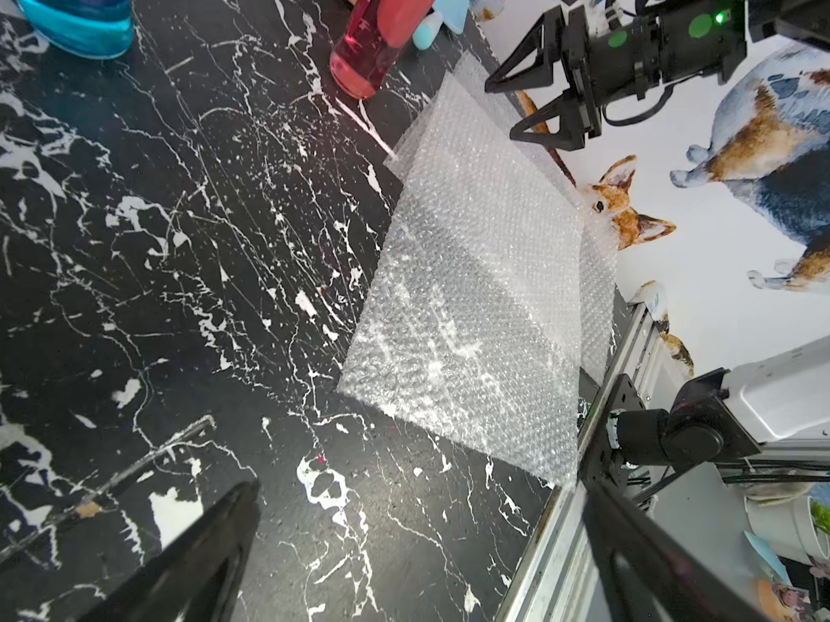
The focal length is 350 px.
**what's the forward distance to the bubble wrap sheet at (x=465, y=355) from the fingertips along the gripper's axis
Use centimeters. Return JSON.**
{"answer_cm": 22.9}

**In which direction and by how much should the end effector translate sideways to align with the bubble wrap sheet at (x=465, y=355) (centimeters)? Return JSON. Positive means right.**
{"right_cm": 4.1}

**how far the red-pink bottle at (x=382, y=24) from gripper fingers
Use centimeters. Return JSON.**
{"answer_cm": 34.2}

